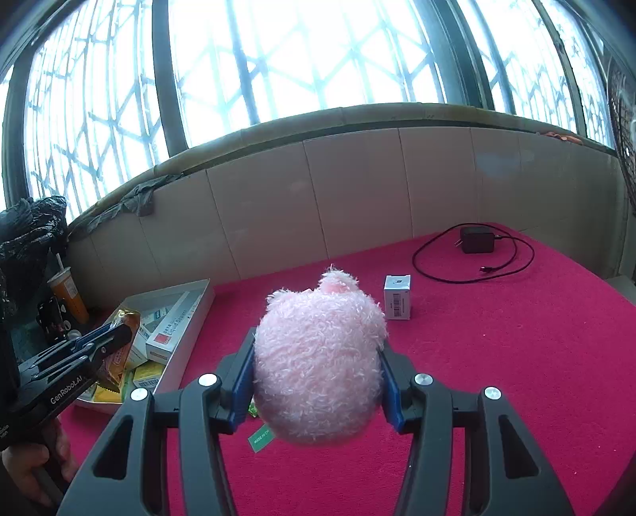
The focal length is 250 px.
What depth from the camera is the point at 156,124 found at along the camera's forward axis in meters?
0.54

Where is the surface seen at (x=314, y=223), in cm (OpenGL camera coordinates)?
(-0.1, 9.4, -49.2)

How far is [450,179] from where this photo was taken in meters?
0.47

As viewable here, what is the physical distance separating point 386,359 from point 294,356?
3.6 centimetres

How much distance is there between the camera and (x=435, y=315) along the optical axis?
0.964 feet

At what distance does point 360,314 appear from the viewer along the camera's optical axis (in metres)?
0.09

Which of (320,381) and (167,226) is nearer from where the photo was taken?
(320,381)

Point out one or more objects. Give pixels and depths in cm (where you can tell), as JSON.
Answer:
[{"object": "tray", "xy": [198, 313], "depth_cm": 37.7}, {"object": "orange cup", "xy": [69, 293]}, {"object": "pink plush toy", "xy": [318, 364], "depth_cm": 7.8}]

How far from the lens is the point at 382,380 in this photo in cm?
8.3

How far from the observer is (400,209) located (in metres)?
0.49

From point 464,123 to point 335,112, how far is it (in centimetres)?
34.3

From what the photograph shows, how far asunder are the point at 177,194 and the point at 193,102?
0.34m

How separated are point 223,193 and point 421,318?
1.364 ft

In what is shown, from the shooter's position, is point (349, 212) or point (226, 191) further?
point (349, 212)

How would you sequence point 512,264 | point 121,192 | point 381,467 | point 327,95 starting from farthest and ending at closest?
point 327,95
point 121,192
point 512,264
point 381,467

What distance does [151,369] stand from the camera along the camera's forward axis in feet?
0.87

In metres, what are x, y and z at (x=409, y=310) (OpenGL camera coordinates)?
(0.121, -0.053, -0.295)

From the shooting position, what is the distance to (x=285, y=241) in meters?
0.50
